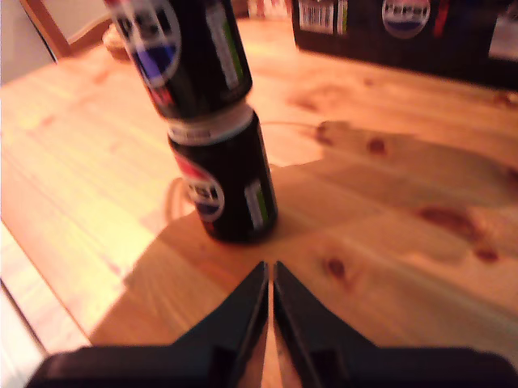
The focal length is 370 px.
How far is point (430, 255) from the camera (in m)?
0.260
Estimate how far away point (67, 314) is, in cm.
27.8
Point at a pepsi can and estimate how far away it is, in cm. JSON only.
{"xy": [220, 155], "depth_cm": 23.8}
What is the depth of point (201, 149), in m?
0.235
